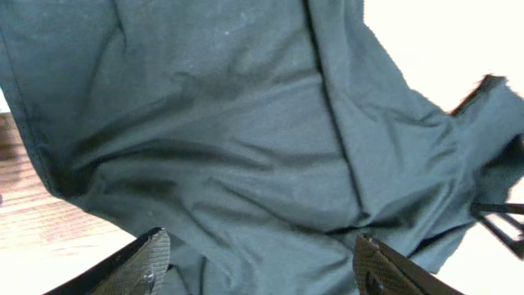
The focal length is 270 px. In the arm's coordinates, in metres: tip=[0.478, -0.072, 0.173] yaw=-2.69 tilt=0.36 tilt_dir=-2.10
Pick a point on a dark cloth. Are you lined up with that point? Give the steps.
Dark cloth: at (226, 123)
Going straight down, the gripper lands at: (207, 137)
Error right in the image ≈ 0.019 m
Error up in the image ≈ 0.013 m
Image right, in the arm's axes = (cos(yaw), sin(yaw)) = (cos(-2.69), sin(-2.69)) = (-0.900, -0.436)
Image up, in the arm's axes = (-sin(yaw), cos(yaw)) = (0.436, -0.900)
Move = error right * image right + error up * image up = 0.019 * (-0.900, -0.436) + 0.013 * (0.436, -0.900) = (-0.011, -0.020) m
Goal = tip + move = (0.478, -0.072) + (-0.011, -0.020) = (0.467, -0.092) m
Distance to move = sqrt((-0.011)^2 + (-0.020)^2) = 0.023 m
Lined up (within 0.02 m)? 0.023 >= 0.02, so no
